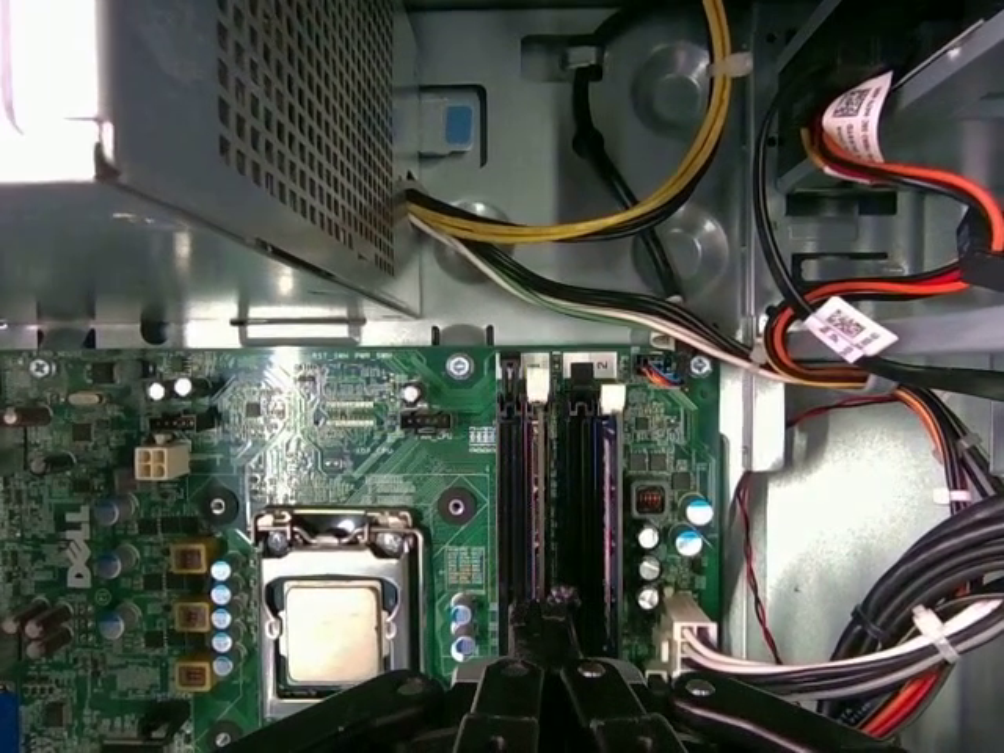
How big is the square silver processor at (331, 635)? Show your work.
Real size: about 3.3 cm
Edge pixels: (331, 581), (331, 684)
Size in pixels = 684 - 581 = 103 px
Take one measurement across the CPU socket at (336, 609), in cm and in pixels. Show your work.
Real size: about 4.9 cm
Edge pixels: (261, 613), (424, 606)
Size in pixels = sqrt((424 - 261)^2 + (613 - 606)^2) = 163 px
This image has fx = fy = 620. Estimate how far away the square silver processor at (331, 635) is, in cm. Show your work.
Depth = focal length * real size / size in pixels = 620 * 3.3 / 103 = 19.9 cm
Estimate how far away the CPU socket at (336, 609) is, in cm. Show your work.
Depth = focal length * real size / size in pixels = 620 * 4.9 / 163 = 18.6 cm
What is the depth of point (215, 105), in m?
0.068
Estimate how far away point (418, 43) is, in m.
0.199
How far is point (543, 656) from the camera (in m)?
0.115
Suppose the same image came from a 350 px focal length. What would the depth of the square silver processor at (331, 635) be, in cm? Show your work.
Depth = focal length * real size / size in pixels = 350 * 3.3 / 103 = 11.2 cm
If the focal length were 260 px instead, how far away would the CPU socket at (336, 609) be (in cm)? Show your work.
Depth = focal length * real size / size in pixels = 260 * 4.9 / 163 = 7.8 cm
